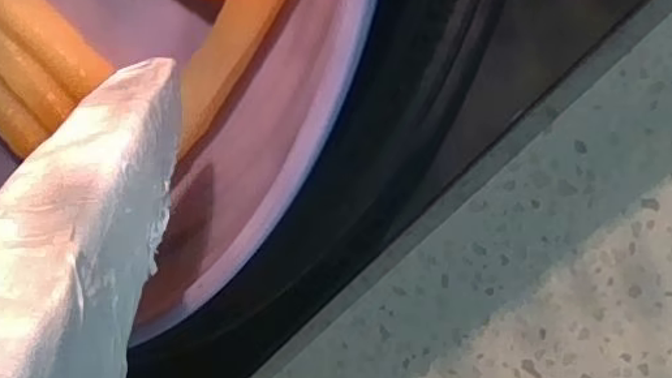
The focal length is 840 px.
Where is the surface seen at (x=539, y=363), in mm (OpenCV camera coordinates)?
(51, 43, 209)

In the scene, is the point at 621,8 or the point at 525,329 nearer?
the point at 621,8

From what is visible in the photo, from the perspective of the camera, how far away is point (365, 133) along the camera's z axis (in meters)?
0.143

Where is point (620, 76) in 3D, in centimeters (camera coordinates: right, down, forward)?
(6.2, -2.5, 18.0)

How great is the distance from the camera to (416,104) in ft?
0.454

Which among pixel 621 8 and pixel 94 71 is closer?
pixel 621 8

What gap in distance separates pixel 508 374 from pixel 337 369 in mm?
52

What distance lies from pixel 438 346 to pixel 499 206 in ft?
0.145

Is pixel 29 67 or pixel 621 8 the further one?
pixel 29 67

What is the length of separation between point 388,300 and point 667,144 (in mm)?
86

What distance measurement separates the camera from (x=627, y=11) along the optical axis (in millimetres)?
122

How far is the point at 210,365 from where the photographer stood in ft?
0.597

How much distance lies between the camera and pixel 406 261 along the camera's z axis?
0.728ft

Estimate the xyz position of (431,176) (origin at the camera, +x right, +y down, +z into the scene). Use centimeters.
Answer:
(1.7, -0.2, 14.4)

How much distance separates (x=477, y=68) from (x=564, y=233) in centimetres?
7.6

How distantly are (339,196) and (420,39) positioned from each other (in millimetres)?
32

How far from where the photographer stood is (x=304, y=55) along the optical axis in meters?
0.134

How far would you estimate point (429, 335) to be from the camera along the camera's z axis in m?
0.225

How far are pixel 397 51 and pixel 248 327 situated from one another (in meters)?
0.068

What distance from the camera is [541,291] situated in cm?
20.4

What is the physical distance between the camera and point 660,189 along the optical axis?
0.181m
